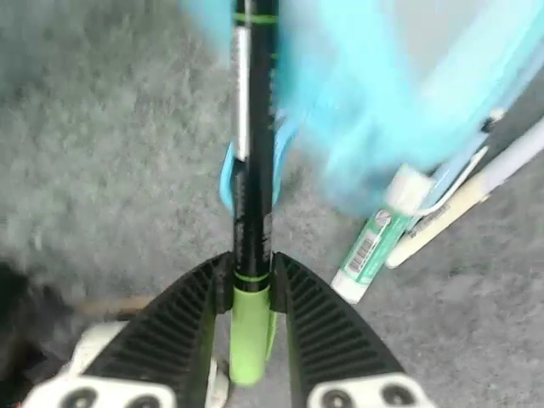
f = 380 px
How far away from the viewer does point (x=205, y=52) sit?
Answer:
about 18.9 cm
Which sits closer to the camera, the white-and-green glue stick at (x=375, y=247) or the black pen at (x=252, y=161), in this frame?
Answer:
the black pen
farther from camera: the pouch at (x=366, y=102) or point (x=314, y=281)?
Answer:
the pouch at (x=366, y=102)
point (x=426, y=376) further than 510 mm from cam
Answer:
nope
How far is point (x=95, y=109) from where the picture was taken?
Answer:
about 19.9 cm
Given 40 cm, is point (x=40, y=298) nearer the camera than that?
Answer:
yep
